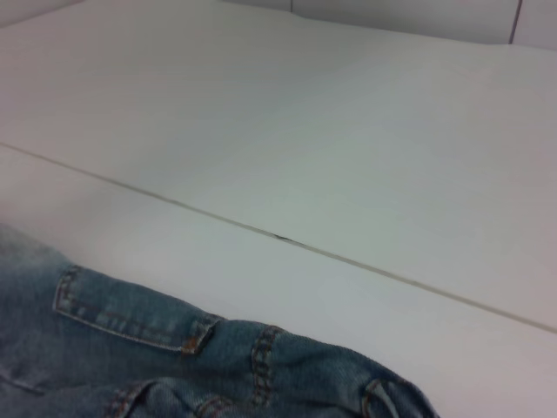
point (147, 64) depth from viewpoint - 76.7 centimeters
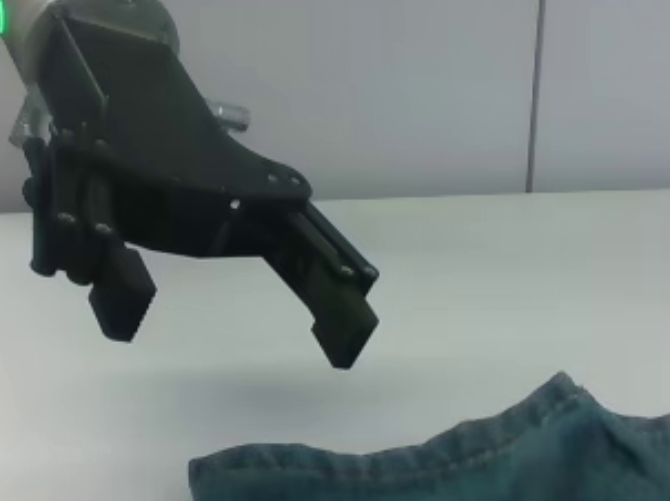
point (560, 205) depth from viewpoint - 79.4 centimeters
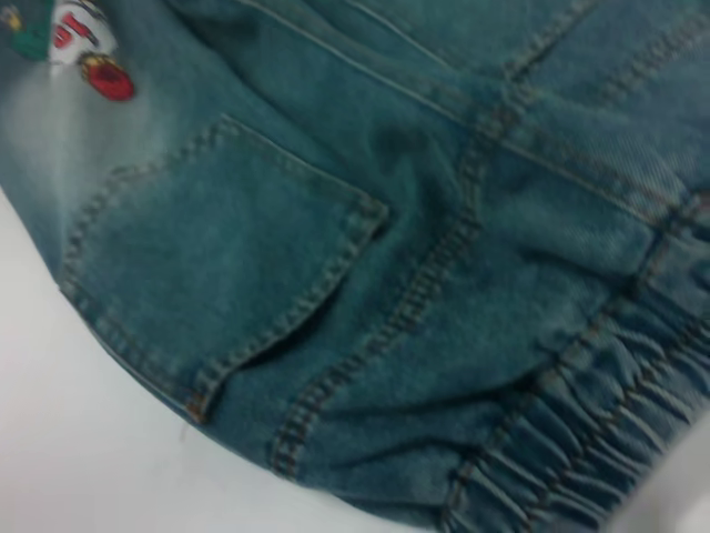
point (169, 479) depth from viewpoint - 25.7 centimeters
